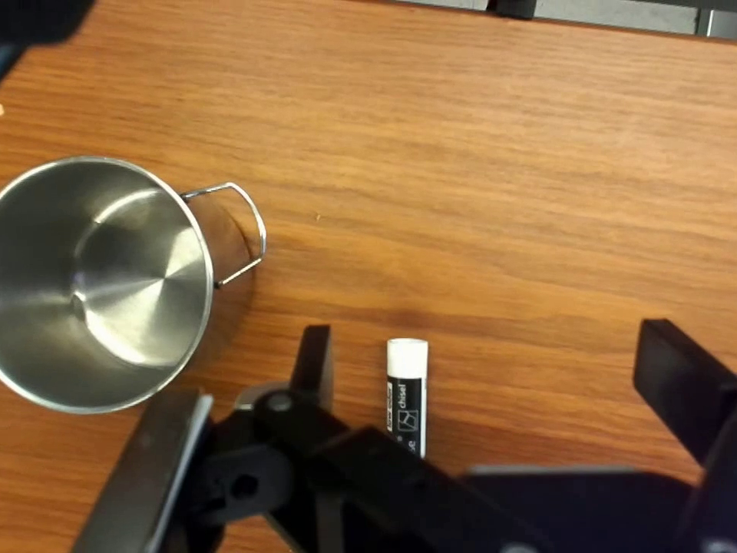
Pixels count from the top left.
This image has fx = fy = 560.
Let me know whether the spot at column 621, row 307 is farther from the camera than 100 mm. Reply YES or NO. YES
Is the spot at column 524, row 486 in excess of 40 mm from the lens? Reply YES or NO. YES
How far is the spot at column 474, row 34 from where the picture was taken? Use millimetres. 262 mm
